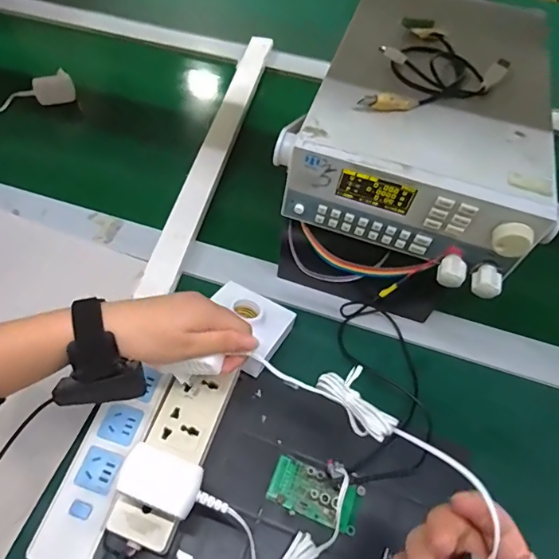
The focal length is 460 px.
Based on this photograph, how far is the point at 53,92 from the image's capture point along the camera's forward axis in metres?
0.708

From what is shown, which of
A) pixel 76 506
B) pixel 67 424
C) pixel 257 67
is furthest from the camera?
pixel 257 67

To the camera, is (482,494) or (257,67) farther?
(257,67)

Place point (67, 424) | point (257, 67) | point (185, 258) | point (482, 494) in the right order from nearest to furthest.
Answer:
point (482, 494)
point (67, 424)
point (185, 258)
point (257, 67)

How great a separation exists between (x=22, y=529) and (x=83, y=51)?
0.895 m

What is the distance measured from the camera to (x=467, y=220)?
38.6cm

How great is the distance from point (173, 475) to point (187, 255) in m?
0.283

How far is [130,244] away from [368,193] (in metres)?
0.317

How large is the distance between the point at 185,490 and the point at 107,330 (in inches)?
5.25

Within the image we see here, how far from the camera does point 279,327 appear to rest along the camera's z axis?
487mm

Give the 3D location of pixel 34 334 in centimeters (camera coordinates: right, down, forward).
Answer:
(-18.3, 4.1, 33.3)

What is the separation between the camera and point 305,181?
409 mm

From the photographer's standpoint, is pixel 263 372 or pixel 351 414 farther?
pixel 263 372

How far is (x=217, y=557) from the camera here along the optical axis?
0.381m

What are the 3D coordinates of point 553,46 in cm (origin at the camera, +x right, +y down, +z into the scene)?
(70.2, -59.9, 119.8)

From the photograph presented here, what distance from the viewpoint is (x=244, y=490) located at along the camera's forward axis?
1.351 ft

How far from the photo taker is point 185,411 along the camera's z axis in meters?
0.414

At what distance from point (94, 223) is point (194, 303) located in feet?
0.955

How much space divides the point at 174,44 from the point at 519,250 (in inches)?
26.61

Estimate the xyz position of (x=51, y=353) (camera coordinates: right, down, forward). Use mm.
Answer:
(-175, 56, 342)

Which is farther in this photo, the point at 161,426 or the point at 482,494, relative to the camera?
the point at 161,426

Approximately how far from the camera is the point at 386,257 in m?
0.454

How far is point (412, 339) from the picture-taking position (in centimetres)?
52.7
